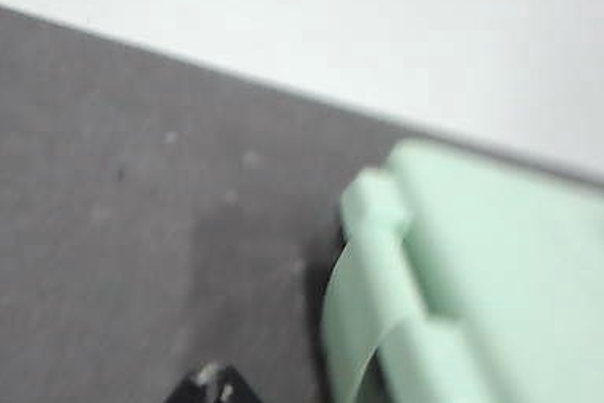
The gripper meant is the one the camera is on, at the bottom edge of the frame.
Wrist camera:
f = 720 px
[request] The lid at <582, 321> sideways from the fingers: how far, in mm? Format: JSON Count right as positive.
[reply] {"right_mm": 144}
[request] remaining end effector advance to the lid at <582, 321>, in mm? Format: JSON
[reply] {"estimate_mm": 146}
